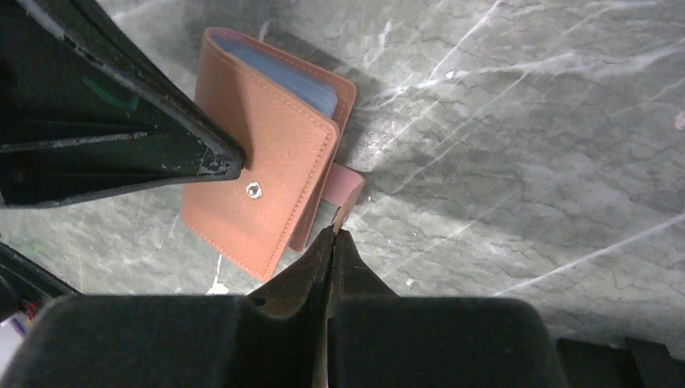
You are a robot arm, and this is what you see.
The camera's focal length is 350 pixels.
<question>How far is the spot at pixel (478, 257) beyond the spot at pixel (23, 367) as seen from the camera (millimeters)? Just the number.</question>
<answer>140</answer>
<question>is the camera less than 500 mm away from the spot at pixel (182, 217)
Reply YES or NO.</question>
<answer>YES</answer>
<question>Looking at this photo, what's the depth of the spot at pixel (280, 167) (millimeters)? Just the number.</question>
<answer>153</answer>
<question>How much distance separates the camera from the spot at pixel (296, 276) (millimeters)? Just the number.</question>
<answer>92</answer>
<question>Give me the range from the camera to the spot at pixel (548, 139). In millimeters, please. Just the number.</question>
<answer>136</answer>
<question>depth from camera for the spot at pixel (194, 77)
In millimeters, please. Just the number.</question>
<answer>183</answer>
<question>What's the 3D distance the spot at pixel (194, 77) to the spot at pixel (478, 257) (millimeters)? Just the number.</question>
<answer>171</answer>
